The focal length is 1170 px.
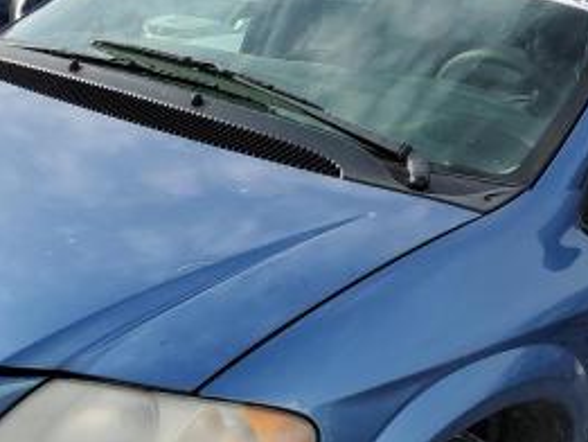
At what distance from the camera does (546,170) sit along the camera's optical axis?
2359 mm

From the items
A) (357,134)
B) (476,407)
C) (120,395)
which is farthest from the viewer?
(357,134)

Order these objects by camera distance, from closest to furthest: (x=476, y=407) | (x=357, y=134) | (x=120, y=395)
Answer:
(x=120, y=395)
(x=476, y=407)
(x=357, y=134)

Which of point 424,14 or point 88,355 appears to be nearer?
point 88,355

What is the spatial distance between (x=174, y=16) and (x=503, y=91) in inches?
35.2

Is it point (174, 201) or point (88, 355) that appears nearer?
point (88, 355)

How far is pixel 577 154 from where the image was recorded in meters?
2.42

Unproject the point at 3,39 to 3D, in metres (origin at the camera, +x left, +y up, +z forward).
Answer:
(0.76, 0.47, 3.07)

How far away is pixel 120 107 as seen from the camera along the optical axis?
2473 millimetres

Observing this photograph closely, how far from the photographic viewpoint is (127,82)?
2.61 metres

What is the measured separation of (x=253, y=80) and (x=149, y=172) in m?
0.53

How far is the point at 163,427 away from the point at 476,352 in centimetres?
62

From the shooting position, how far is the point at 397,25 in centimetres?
271

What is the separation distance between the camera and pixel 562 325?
2272 millimetres

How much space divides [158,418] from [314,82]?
3.68 ft

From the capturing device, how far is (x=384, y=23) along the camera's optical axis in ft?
8.97

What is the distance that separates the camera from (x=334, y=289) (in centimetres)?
189

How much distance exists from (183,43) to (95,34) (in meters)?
0.26

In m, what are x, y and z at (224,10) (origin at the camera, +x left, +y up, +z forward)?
(0.18, 0.53, 2.99)

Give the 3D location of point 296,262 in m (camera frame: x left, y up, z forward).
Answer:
(0.00, -0.07, 1.93)

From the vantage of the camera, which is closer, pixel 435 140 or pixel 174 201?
pixel 174 201

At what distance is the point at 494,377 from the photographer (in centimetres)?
208

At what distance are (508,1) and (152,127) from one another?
0.90m
